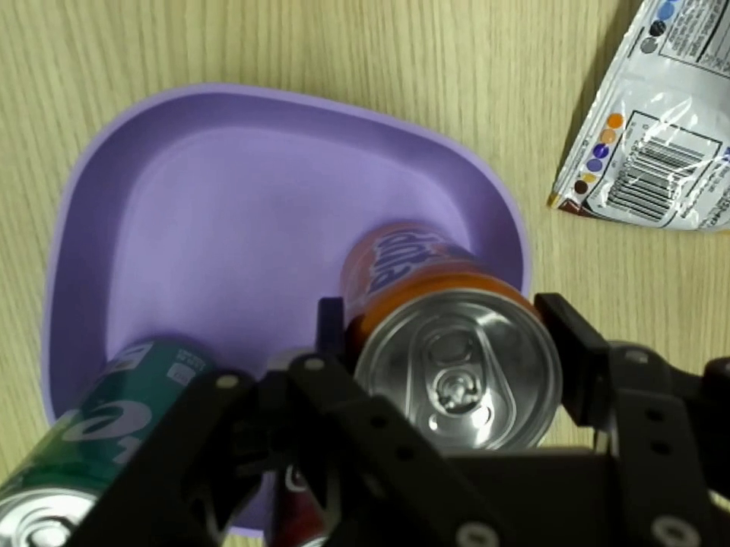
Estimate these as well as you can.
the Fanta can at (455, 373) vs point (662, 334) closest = the Fanta can at (455, 373)
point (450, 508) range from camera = 7.5 centimetres
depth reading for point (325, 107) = 21.3 centimetres
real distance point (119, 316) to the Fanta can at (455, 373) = 16.5 centimetres
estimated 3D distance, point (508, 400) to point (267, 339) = 13.7 centimetres
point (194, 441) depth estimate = 9.7 centimetres
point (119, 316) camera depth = 23.9 centimetres
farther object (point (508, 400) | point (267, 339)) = point (267, 339)
